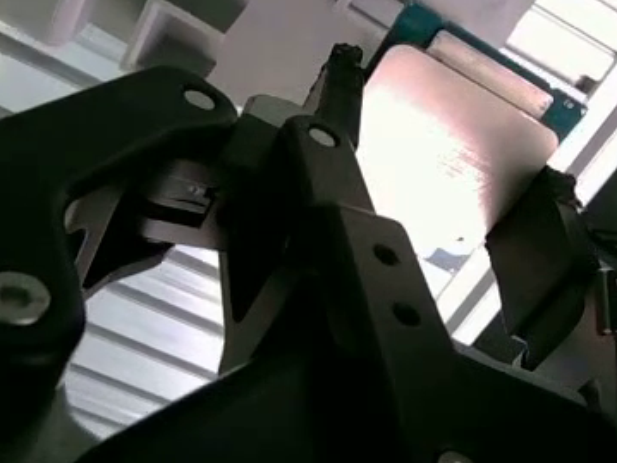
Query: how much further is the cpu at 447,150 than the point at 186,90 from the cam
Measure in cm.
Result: 3.2 cm
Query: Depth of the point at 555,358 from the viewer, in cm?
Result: 11.3 cm
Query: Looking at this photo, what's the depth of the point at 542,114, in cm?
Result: 13.5 cm
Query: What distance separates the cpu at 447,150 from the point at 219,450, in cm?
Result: 9.2 cm
